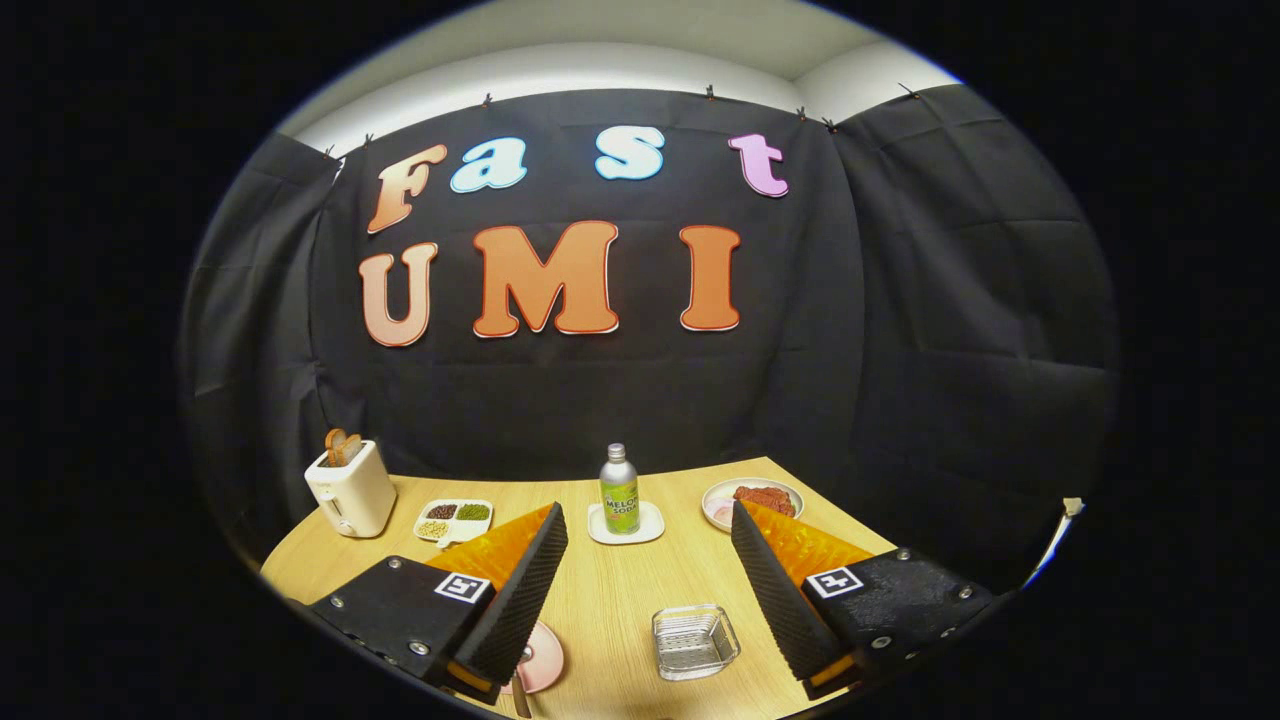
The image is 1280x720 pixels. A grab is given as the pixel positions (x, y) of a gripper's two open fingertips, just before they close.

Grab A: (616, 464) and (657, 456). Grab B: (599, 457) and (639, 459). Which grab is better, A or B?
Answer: B

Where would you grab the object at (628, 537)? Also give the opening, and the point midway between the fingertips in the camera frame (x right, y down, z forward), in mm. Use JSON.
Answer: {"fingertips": [[596, 463], [638, 457]], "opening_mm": 67, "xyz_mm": [-47, 157, 497]}

